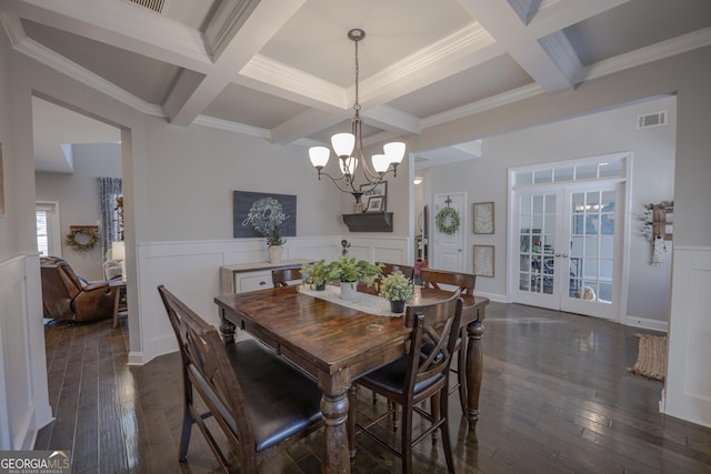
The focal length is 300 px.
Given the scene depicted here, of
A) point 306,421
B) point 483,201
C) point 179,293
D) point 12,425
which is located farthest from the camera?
point 483,201

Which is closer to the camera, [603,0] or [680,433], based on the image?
[603,0]

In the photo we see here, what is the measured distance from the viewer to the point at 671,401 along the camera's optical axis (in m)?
2.09

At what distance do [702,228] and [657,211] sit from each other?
225cm

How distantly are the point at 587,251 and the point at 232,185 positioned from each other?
16.1ft

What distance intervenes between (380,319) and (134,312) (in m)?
2.66

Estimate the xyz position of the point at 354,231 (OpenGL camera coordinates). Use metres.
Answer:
(-0.01, 0.08, -4.49)

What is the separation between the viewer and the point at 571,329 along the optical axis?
3.77 m

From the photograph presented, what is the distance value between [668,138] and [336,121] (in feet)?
13.3

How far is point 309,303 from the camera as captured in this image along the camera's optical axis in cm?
199

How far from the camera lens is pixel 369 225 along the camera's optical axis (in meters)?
4.18

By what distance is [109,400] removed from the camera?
2.30 m

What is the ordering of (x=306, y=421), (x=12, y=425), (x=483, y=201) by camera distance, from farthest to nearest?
(x=483, y=201) > (x=12, y=425) > (x=306, y=421)

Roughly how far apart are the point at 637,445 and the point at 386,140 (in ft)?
11.6

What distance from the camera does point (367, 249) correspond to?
429cm

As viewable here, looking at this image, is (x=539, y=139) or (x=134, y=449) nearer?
(x=134, y=449)

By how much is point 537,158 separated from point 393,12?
3.80m

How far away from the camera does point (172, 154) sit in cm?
316

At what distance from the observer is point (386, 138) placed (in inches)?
154

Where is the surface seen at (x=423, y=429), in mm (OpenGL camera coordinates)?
(443, -1245, -1951)

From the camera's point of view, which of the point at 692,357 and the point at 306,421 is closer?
the point at 306,421

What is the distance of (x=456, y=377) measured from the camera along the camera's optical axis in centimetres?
259

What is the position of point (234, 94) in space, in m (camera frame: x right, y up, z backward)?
(-1.12, 1.32, -2.80)
